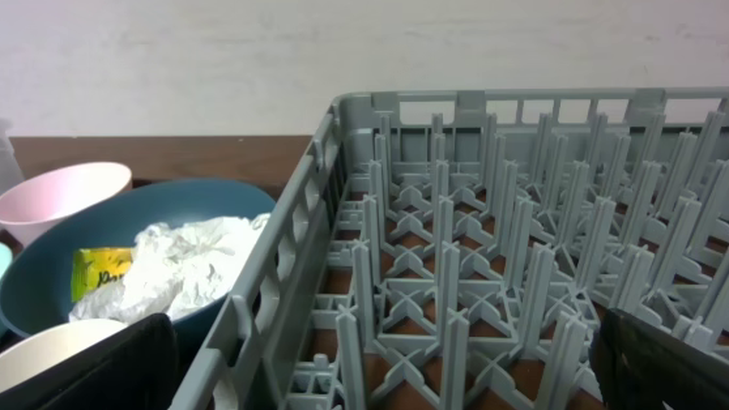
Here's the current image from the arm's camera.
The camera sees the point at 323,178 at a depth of 37.9 centimeters.
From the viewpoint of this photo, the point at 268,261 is 24.5 centimeters away.
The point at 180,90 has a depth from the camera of 62.0 centimeters.
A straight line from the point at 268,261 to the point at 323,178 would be 14.6 centimeters long.
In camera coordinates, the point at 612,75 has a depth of 53.4 centimeters.
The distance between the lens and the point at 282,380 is 25.5 centimeters.
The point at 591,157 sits 43.6 centimeters from the camera.
